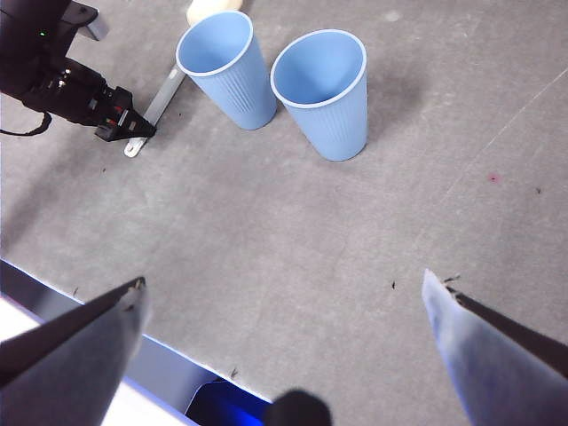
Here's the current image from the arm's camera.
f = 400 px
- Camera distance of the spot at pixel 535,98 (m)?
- Estimated at 0.379 meters.
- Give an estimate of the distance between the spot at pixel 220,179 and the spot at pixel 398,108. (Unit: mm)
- Looks like 210 millimeters.
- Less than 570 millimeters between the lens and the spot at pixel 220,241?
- Yes.
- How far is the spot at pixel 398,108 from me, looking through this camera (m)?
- About 0.423 meters from the camera.
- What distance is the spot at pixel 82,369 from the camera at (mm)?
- The depth is 93 millimeters.
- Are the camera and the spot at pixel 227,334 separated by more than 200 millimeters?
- Yes.
